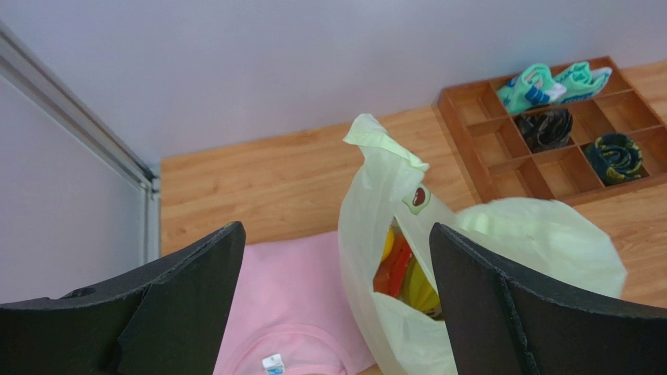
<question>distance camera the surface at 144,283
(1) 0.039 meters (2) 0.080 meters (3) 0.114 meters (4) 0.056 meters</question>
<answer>(2) 0.080 meters</answer>
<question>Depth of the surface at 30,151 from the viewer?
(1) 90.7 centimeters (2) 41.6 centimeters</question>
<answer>(2) 41.6 centimeters</answer>
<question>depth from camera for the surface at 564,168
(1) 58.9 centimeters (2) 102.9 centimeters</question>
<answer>(1) 58.9 centimeters</answer>
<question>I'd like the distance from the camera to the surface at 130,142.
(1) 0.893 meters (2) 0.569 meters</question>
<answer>(2) 0.569 meters</answer>
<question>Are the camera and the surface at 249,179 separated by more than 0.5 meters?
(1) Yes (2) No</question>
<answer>(1) Yes</answer>
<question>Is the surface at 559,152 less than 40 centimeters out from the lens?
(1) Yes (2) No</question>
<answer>(2) No</answer>
